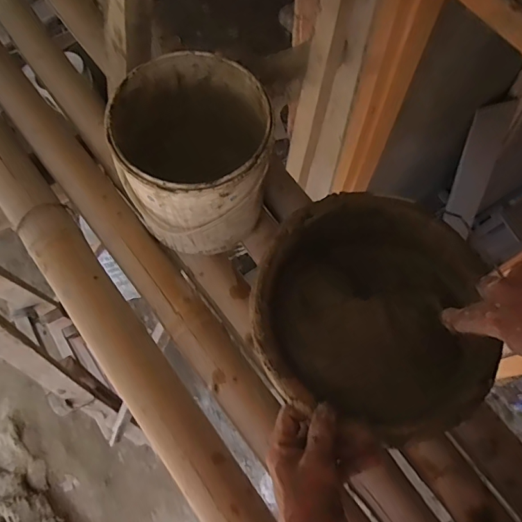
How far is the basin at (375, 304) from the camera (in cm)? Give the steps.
Edge pixels: (388, 197), (390, 447)
True size ≈ 25.9 cm
Apparent size = √((390 - 388)² + (447 - 197)²) = 250 px
Focal length ≈ 450 px
Depth = focal length × true size / apparent size = 450 × 25.9 / 250 = 46.6 cm
